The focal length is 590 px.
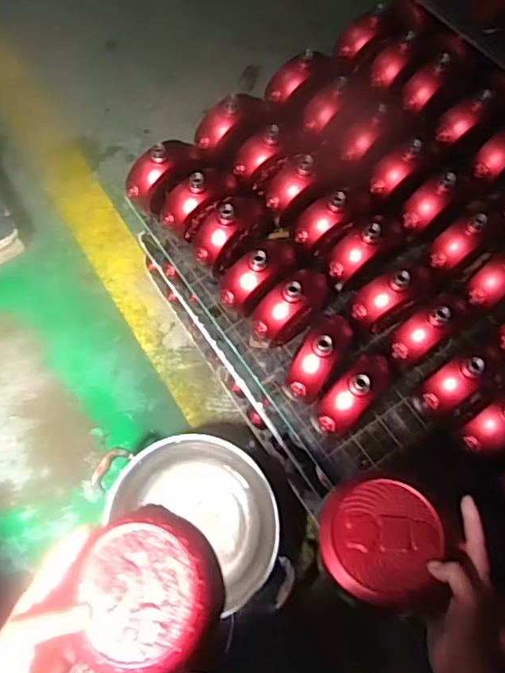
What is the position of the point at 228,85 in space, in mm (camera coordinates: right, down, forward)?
(-69, -723, 1639)

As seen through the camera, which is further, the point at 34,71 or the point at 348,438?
the point at 34,71

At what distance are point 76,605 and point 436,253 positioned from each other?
70.0 centimetres

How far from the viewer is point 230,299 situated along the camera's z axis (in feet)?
2.912

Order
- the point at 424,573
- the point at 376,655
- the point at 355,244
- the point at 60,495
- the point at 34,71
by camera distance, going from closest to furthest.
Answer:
1. the point at 424,573
2. the point at 355,244
3. the point at 376,655
4. the point at 60,495
5. the point at 34,71

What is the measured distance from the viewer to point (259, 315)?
0.920 meters

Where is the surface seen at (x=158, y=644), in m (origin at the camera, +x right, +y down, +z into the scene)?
(-0.079, 0.255, 0.502)

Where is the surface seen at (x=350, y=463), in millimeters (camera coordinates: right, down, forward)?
(150, 194, 932)

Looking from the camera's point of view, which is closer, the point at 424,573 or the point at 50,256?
the point at 424,573

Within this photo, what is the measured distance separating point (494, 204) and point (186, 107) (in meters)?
0.931

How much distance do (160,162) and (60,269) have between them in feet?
2.124

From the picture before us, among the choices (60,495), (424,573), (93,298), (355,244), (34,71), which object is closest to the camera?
(424,573)

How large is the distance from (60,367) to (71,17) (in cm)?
108.6

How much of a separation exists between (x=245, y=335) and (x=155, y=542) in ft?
1.599

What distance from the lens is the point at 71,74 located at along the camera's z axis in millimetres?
1636

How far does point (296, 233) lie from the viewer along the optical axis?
94.3 cm

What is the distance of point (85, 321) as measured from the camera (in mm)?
1447

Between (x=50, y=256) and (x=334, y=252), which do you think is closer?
(x=334, y=252)

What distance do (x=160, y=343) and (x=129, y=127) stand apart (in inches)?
25.19

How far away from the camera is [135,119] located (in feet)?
5.240

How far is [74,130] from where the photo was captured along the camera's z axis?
1.551 m

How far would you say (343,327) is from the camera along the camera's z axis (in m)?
0.887

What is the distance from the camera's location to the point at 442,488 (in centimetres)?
91.8
